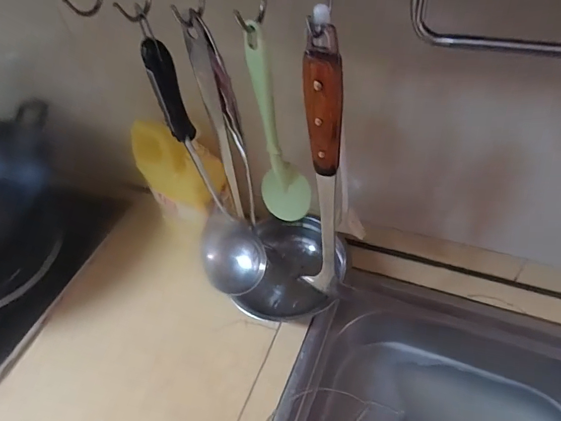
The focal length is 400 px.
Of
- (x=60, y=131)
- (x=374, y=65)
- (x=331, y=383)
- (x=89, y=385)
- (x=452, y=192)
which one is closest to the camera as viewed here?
(x=374, y=65)

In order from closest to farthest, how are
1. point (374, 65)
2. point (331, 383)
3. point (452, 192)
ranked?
point (374, 65) < point (452, 192) < point (331, 383)

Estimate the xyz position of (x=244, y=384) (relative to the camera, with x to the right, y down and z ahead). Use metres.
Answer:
(-0.046, 0.227, 0.526)

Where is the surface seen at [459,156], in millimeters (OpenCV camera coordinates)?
(207, -62, 468)

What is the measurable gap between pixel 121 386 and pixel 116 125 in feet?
1.467

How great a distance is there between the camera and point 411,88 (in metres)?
0.435

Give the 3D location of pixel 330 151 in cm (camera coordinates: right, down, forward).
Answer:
(3.8, -4.6, 31.1)

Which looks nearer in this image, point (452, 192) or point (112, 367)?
point (452, 192)

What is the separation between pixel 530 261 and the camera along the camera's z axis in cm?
52.6

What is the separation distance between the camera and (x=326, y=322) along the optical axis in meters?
0.579

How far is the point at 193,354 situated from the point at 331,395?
0.721 ft

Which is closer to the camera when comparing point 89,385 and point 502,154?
point 502,154

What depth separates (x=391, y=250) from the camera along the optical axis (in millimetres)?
579

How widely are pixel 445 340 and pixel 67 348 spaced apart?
565 millimetres

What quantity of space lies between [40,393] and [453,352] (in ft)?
1.951

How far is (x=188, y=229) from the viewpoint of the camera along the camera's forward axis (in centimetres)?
60.6

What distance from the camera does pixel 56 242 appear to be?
0.705m

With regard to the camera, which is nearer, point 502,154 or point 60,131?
point 502,154

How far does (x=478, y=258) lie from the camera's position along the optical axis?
0.558 m

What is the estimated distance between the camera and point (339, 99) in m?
0.282

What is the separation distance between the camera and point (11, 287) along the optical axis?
0.655m

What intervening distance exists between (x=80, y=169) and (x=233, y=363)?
17.94 inches

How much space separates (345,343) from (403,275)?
0.138m
